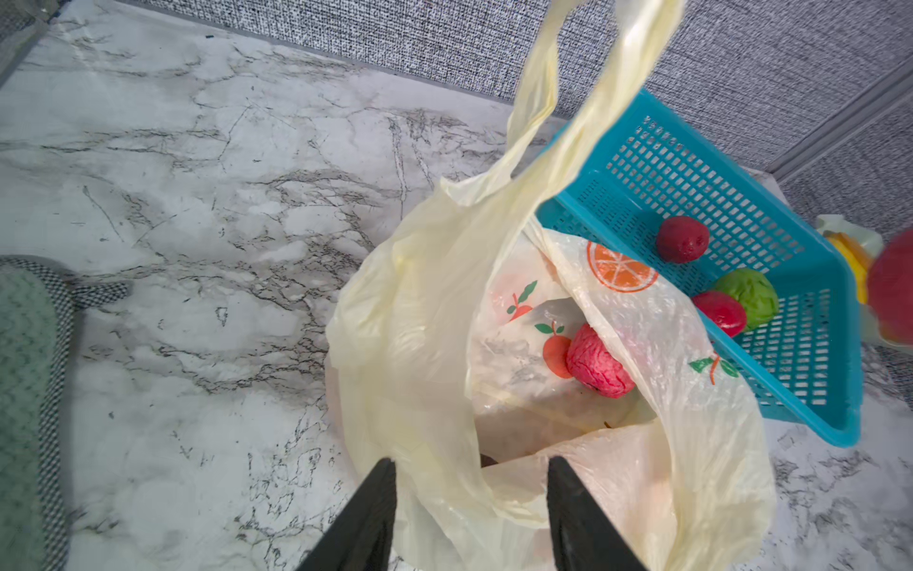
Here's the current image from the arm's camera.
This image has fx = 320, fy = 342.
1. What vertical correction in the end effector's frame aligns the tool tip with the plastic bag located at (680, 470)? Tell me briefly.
You'd move 0.112 m down.
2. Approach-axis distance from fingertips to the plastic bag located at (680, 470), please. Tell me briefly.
0.080 m forward.
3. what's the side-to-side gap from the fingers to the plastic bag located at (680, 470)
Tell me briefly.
Roughly 0.145 m right.
